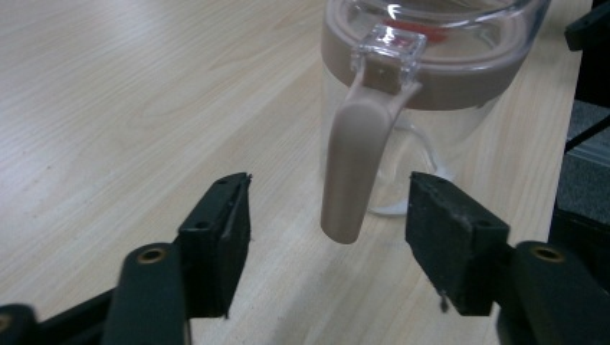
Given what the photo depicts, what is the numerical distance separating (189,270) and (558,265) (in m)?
0.077

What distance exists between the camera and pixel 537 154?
201 mm

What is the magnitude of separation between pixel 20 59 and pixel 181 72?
143 mm

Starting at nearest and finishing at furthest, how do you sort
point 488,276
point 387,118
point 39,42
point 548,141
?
point 488,276
point 387,118
point 548,141
point 39,42

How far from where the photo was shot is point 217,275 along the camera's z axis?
0.070 metres

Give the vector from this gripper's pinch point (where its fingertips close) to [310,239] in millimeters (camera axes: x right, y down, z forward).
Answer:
(-7, 27, 50)

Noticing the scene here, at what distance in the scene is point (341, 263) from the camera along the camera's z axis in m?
0.155

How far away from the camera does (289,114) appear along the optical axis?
0.223 meters

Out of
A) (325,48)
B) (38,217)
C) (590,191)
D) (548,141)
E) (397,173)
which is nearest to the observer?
(325,48)

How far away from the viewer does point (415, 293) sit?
5.75 inches

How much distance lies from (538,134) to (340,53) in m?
0.178

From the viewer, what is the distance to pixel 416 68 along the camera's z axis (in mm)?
98

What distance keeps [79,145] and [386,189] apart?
19.4 centimetres

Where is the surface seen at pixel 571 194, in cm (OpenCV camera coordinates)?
(88.6, 7.3, 102.9)

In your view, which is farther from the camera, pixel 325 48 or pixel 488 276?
pixel 325 48

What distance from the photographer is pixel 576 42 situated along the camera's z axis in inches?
8.91

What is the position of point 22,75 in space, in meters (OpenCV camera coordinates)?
(-0.227, -0.078, 0.249)

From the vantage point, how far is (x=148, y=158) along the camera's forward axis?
19.5cm

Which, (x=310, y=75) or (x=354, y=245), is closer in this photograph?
(x=354, y=245)

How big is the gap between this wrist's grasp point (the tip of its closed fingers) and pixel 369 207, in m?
0.060

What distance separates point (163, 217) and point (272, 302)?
7.6 cm

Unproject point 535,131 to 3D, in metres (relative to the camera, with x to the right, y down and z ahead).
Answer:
(0.160, -0.029, 0.214)

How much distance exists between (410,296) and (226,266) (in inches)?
4.09

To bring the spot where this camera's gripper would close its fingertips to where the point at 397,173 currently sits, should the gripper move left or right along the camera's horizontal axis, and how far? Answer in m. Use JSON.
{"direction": "right", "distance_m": 0.034}

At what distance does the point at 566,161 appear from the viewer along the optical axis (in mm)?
1115

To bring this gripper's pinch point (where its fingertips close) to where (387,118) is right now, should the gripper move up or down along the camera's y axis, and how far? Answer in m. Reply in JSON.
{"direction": "up", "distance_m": 0.024}

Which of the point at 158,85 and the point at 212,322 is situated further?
the point at 158,85
